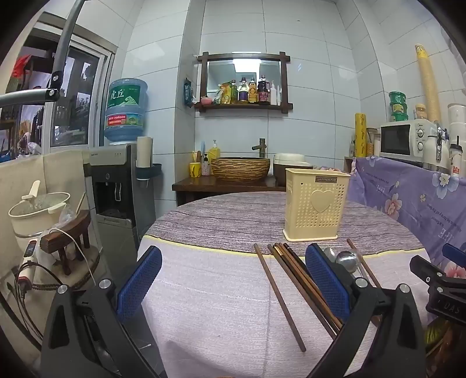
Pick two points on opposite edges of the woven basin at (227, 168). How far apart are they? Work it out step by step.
True size ~ 13.5 cm
Opposite edges: (240, 157), (240, 181)
Size in pixels = 181 - 157 = 24 px
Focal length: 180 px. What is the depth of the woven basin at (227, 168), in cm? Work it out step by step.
Depth = focal length * true size / size in pixels = 180 * 13.5 / 24 = 101.2 cm
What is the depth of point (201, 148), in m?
1.373
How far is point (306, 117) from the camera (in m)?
1.281
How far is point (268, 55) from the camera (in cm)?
113.0
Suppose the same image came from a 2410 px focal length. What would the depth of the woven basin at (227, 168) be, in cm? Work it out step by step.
Depth = focal length * true size / size in pixels = 2410 * 13.5 / 24 = 1355.6 cm
